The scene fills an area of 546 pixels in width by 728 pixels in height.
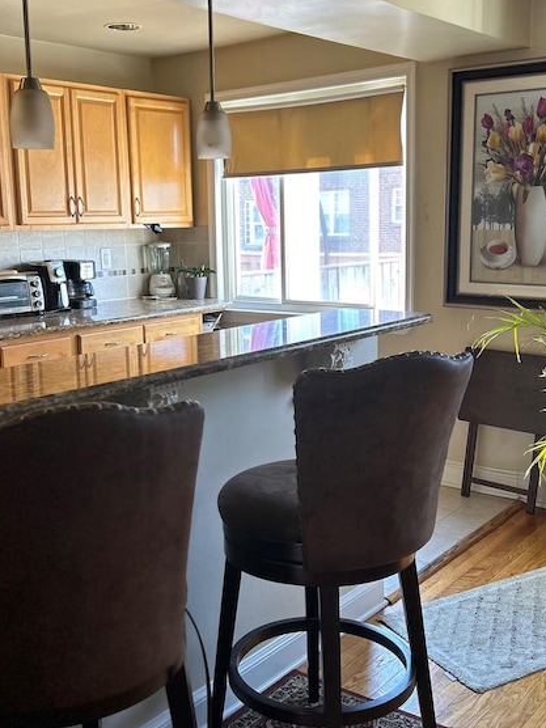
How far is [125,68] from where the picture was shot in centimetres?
495

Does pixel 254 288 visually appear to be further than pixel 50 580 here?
Yes

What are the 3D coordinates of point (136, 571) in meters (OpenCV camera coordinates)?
(-0.22, 0.33, 1.24)

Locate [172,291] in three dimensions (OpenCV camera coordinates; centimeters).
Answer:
(-67, -49, 509)

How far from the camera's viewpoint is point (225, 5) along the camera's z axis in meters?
2.73

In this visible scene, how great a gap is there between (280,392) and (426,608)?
3.62 feet

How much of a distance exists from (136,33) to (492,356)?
265 centimetres

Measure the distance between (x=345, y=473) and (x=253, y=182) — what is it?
11.4ft

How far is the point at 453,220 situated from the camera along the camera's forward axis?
3.93 meters

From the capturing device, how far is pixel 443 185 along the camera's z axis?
395 centimetres

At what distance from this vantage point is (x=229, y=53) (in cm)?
465

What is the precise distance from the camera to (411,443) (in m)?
1.71

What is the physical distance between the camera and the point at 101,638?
1.23 metres

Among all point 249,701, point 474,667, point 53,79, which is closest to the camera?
point 249,701

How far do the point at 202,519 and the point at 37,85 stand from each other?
1.26 meters

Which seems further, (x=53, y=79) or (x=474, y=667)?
(x=53, y=79)

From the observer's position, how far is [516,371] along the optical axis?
3808mm

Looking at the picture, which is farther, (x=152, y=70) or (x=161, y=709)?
(x=152, y=70)

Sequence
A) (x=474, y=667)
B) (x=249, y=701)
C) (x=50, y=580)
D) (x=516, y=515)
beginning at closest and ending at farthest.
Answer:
(x=50, y=580), (x=249, y=701), (x=474, y=667), (x=516, y=515)

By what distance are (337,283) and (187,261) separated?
1159 mm

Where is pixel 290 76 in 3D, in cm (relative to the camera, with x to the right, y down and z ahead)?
(10, -166, 438)

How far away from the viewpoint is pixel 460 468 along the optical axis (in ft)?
13.7

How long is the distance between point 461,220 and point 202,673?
2.61 meters
